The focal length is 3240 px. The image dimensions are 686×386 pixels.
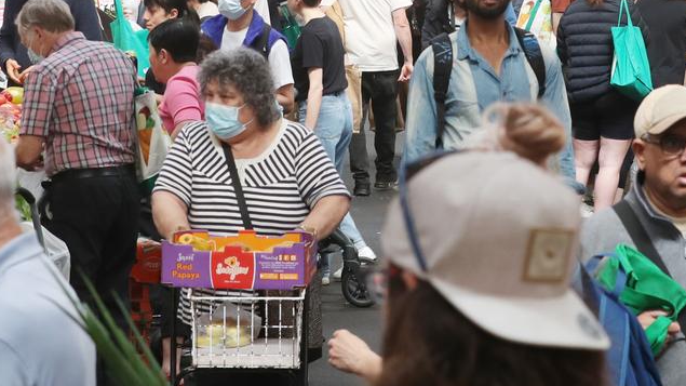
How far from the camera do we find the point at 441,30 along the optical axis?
2329 centimetres

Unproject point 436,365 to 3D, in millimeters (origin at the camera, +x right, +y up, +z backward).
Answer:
(97, -178, -3345)

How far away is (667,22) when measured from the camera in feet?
64.9

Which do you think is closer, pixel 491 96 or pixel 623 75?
pixel 491 96

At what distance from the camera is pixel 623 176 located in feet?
68.1

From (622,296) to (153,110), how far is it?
21.2ft

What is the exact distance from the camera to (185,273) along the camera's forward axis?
9899mm

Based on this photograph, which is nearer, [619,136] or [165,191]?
[165,191]

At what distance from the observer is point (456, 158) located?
349 cm

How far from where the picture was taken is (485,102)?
34.7 ft

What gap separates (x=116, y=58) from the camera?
12919mm

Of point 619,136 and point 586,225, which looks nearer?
point 586,225

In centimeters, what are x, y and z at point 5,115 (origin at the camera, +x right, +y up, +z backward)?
(-184, 43, -1770)

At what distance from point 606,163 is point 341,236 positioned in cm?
154

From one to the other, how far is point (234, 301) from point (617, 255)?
10.4 ft

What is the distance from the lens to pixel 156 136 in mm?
13397

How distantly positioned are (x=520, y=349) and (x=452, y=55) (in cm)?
727

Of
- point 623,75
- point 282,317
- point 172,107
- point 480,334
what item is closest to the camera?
point 480,334

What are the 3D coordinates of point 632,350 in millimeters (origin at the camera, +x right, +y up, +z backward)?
(580, -316, -6490)

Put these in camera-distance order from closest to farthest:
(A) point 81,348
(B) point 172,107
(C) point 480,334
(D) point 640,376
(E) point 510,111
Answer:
(C) point 480,334
(E) point 510,111
(A) point 81,348
(D) point 640,376
(B) point 172,107

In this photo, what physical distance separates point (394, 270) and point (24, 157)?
9.39m

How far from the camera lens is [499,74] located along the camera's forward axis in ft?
34.9

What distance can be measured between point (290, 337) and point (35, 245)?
4853 millimetres
